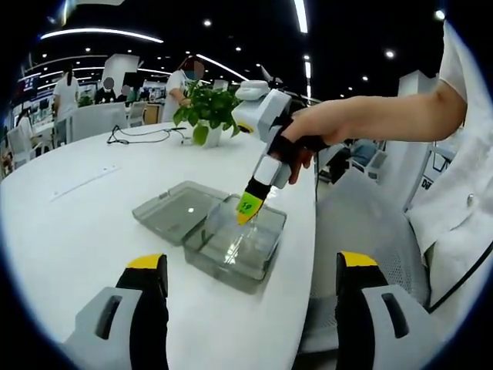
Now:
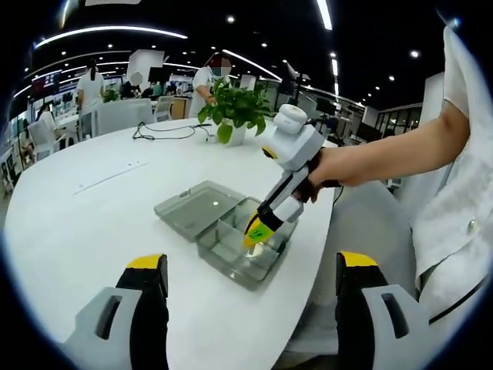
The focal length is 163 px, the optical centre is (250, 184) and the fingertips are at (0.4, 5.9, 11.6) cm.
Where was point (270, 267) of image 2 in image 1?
[265, 266]
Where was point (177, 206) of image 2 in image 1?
[157, 208]
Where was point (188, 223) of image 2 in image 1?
[171, 226]
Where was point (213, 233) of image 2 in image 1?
[199, 234]
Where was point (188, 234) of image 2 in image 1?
[172, 238]
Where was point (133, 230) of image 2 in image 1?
[112, 237]
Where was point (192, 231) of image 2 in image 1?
[177, 234]
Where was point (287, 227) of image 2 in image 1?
[276, 221]
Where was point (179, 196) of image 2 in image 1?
[158, 197]
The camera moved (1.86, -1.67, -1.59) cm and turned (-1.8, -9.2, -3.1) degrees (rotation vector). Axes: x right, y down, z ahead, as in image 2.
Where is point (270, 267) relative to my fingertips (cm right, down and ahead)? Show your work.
Match in image 1: (265, 266)
Lens distortion: small
Corrected for the turn = (265, 266) rotated by (1.8, 9.2, 3.1) degrees = (287, 263)
Shift in x = 287 - 270 = 17 px
Pixels from centre = 287 - 250 = 37 px
Depth = (focal length * move right - pixels from centre * move ahead) / shift = (163 * 1.86 - 37 * (-1.59)) / 17 = (303.18 - (-58.83)) / 17 = 362.01 / 17 = 21.3 cm
Right of the camera ≈ 3.0 cm
Down from the camera ≈ 12.2 cm
Offset = (right, down, depth) - fingertips = (3.0, 12.2, 21.3) - (0.4, 5.9, 11.6) = (2.6, 6.3, 9.7) cm
Between the fingers? no
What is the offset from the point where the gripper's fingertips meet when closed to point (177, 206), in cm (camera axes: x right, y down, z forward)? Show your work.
Match in image 1: (157, 208)
Lens distortion: too large to triangulate
Estimated depth ≈ 29.8 cm
Right of the camera ≈ -14.4 cm
Down from the camera ≈ 4.4 cm
Offset = (right, down, depth) - fingertips = (-14.4, 4.4, 29.8) - (0.4, 5.9, 11.6) = (-14.8, -1.5, 18.2) cm
Between the fingers? no
